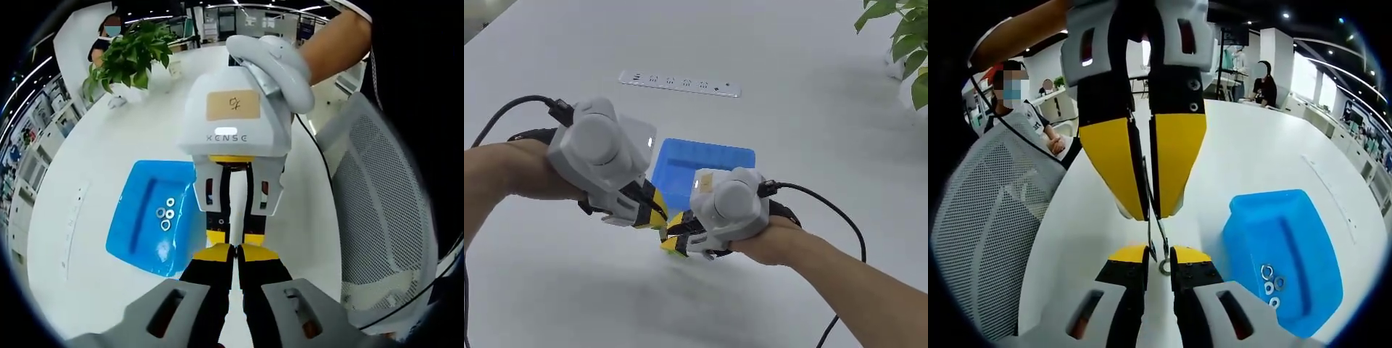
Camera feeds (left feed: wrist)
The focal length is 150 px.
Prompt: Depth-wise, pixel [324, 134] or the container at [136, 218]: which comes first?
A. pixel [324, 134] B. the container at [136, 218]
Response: B

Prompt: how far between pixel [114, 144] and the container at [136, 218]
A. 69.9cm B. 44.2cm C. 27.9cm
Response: C

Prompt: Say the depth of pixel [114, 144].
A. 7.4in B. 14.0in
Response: B

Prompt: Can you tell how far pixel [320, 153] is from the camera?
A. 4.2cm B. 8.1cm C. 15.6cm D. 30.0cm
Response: D

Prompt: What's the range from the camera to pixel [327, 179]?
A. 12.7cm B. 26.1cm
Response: B

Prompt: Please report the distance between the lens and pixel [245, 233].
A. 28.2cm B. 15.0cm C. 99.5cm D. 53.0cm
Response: B

